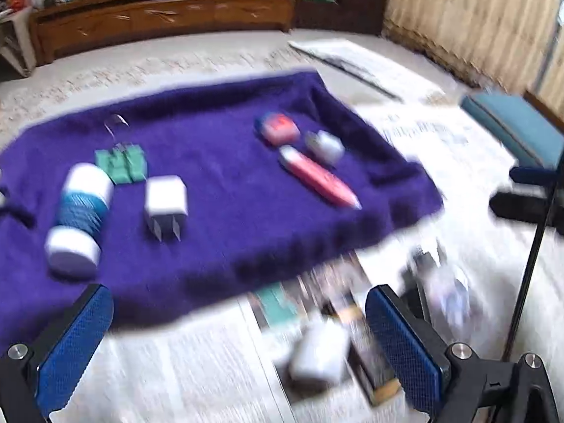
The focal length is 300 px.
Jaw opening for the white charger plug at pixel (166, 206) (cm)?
3
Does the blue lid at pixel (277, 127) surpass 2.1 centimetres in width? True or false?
True
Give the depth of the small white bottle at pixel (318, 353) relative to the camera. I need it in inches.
5
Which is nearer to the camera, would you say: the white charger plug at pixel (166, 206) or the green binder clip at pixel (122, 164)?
white charger plug
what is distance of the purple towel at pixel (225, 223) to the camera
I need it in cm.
22
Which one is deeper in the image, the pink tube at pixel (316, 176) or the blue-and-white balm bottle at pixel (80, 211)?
pink tube
